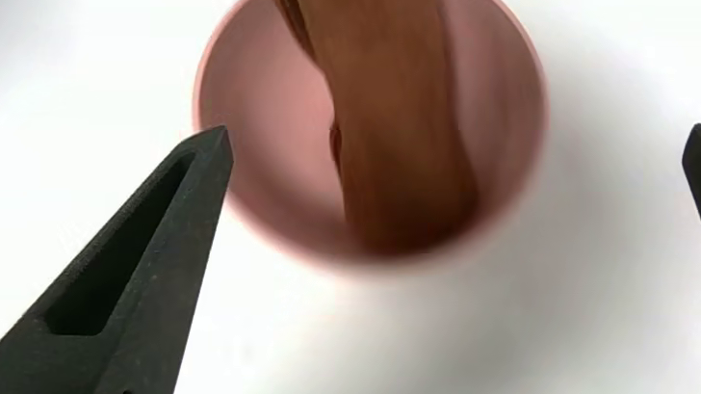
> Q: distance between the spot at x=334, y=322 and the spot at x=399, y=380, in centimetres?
4
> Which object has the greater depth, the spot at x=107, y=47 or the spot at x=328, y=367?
spot at x=107, y=47
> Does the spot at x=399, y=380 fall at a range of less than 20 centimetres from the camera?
No
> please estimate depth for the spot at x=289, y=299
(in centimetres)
32
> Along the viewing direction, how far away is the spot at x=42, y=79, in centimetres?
35
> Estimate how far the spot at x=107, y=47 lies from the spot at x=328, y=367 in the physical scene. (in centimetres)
21
